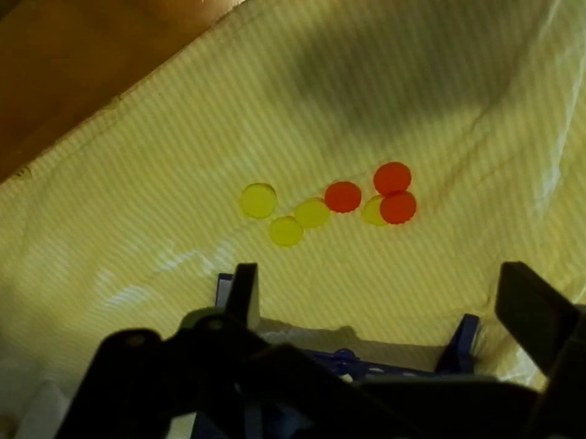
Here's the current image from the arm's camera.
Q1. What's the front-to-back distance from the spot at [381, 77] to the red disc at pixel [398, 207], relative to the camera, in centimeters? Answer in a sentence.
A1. The extra depth of the red disc at pixel [398, 207] over the spot at [381, 77] is 5.5 cm.

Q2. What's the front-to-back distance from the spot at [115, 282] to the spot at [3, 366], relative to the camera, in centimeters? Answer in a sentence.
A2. The extra depth of the spot at [3, 366] over the spot at [115, 282] is 7.6 cm.

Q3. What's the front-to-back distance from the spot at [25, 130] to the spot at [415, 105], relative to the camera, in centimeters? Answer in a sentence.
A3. The extra depth of the spot at [415, 105] over the spot at [25, 130] is 6.5 cm.

